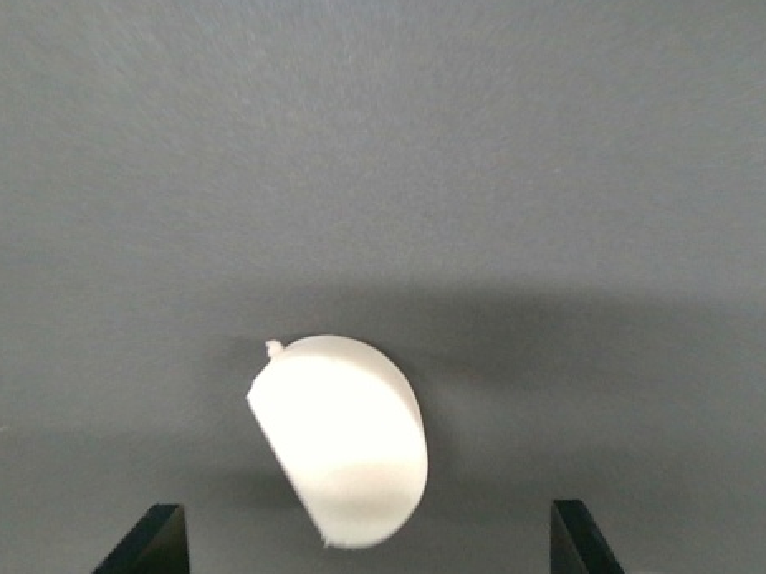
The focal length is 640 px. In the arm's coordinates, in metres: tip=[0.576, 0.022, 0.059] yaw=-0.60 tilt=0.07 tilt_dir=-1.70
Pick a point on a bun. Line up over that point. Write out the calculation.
Bun: pixel (348, 439)
Spot straight below the gripper: (374, 492)
Offset right in the picture: about -0.008 m
Offset up in the picture: about 0.017 m
Picture right, in the arm's axes = (cos(yaw), sin(yaw)) = (cos(-0.60), sin(-0.60)) = (0.825, -0.565)
Picture up, in the arm's axes = (-sin(yaw), cos(yaw)) = (0.565, 0.825)
Move = offset right * picture right + offset up * picture up = -0.008 * (0.825, -0.565) + 0.017 * (0.565, 0.825) = (0.003, 0.019) m
Goal = tip + move = (0.576, 0.022) + (0.003, 0.019) = (0.579, 0.041) m
Distance to move = sqrt(0.003^2 + 0.019^2) = 0.019 m
Already lined up (within 0.02 m)? 0.019 < 0.02, so yes
